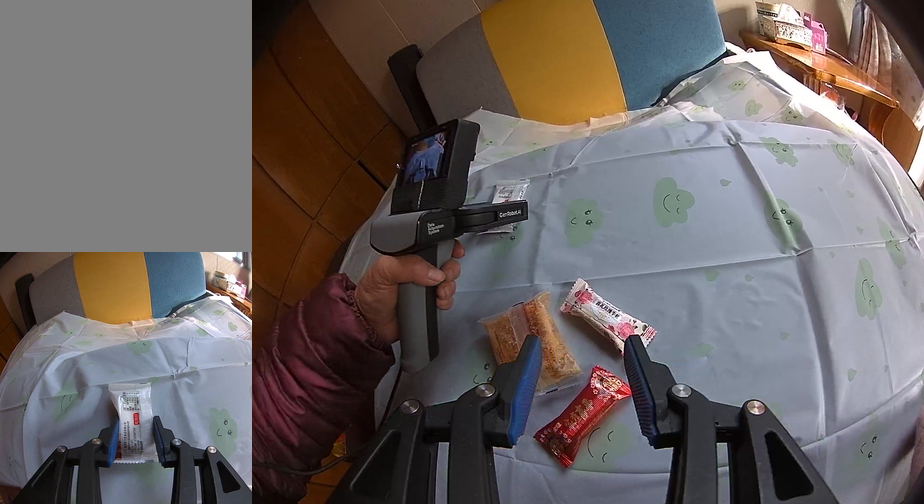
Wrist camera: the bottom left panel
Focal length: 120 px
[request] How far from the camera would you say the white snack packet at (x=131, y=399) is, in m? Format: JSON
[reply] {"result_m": 0.126}
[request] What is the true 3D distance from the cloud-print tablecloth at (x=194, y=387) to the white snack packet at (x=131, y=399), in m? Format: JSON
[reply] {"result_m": 0.085}
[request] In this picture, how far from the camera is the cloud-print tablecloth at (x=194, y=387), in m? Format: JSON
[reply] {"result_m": 0.137}
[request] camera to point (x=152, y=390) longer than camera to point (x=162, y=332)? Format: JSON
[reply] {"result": false}
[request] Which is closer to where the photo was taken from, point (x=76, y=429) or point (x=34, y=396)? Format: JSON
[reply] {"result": "point (x=76, y=429)"}
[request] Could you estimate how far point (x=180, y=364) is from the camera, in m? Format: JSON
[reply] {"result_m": 0.159}
